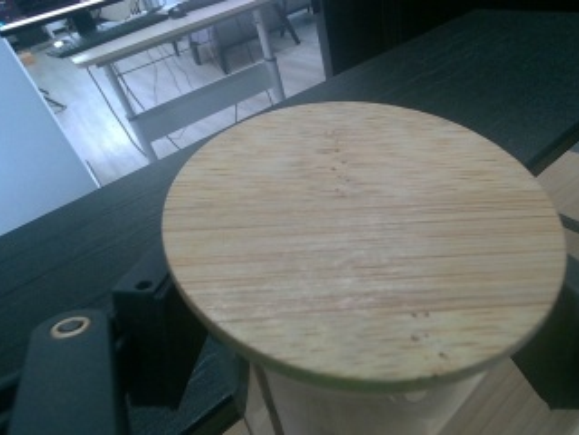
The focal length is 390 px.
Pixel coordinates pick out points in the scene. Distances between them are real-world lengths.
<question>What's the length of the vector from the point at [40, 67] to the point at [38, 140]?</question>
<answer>13.6 ft</answer>
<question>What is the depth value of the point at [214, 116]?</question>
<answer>8.9 ft</answer>
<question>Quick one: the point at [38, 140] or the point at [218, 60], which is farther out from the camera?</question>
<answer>The point at [218, 60]</answer>
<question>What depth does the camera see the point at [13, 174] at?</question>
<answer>4.9 ft</answer>
